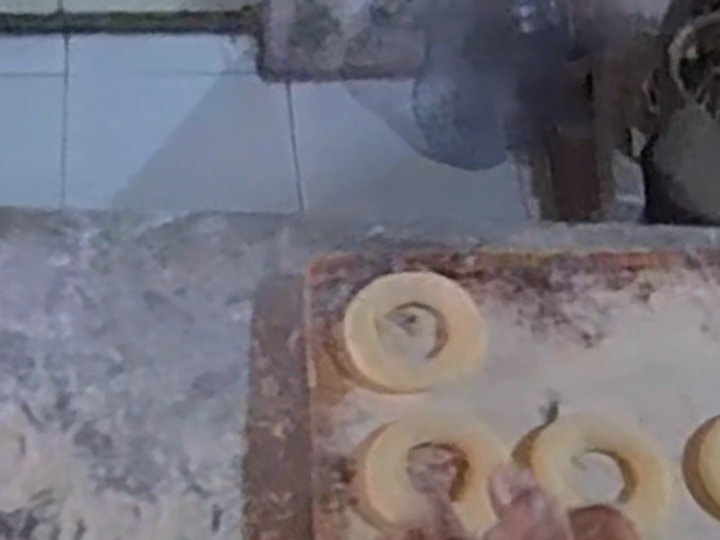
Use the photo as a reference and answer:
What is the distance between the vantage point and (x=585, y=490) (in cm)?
58.1

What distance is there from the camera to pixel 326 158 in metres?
1.910

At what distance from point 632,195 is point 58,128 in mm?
968

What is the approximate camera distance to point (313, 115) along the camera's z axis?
78.30 inches

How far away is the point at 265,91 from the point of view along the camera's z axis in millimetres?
2034

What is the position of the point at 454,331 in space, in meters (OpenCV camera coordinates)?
(0.056, 0.037, 0.639)

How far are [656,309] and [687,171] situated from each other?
1.183 meters

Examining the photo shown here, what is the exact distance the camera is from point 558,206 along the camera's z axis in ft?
6.323

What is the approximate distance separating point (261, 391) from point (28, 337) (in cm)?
14.4

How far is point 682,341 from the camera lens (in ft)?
2.142

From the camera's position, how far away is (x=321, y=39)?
6.287ft

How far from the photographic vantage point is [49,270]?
68.6 cm

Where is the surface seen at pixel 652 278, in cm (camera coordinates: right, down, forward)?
(18.2, 0.6, 67.7)

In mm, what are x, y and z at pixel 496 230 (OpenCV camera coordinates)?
(199, -56, 1587)

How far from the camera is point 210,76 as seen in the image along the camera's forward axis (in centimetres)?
206.1
